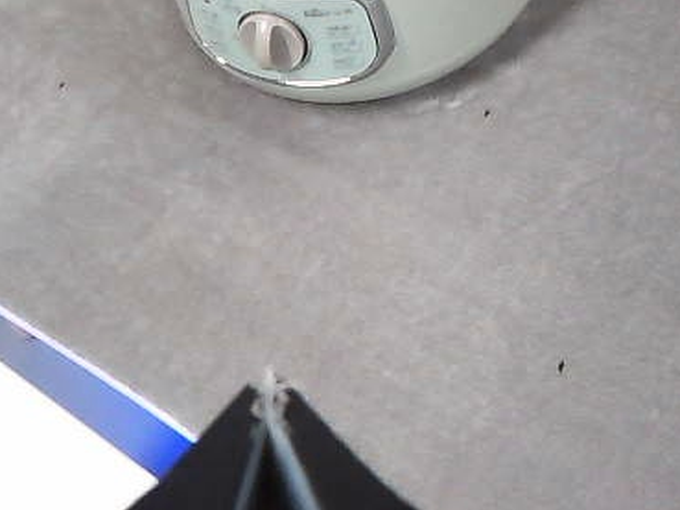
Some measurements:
Input: Next: depth of the point at (211, 104) minus depth of the point at (605, 348).
Options: 346 millimeters | 201 millimeters | 117 millimeters
Output: 117 millimeters
Input: How far do you reckon the point at (126, 150) is from the pot seen at (446, 10)?
Options: 224 millimeters | 351 millimeters
Output: 224 millimeters
Input: how far away is the pot seen at (446, 10) from the camera in this shot
Options: 234 millimeters | 450 millimeters
Output: 450 millimeters
